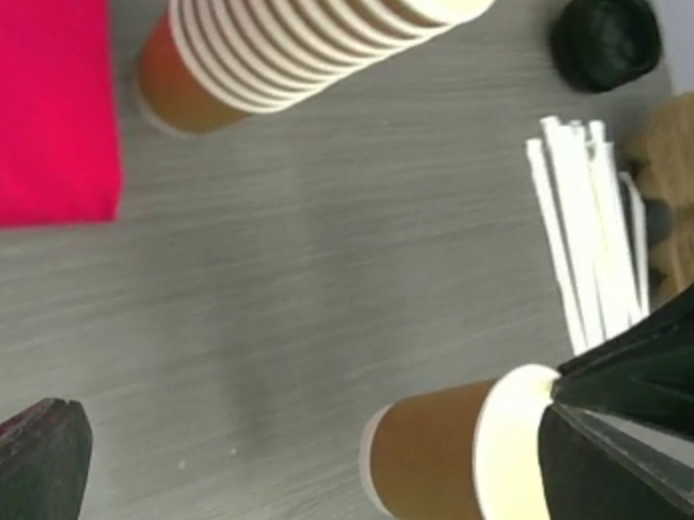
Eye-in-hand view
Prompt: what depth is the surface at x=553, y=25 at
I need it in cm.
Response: About 73.9 cm from the camera.

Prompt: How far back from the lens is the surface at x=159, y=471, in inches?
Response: Roughly 17.4 in from the viewpoint.

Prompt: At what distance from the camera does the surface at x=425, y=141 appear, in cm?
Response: I'd say 61.5 cm.

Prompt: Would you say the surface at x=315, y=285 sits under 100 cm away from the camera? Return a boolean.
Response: True

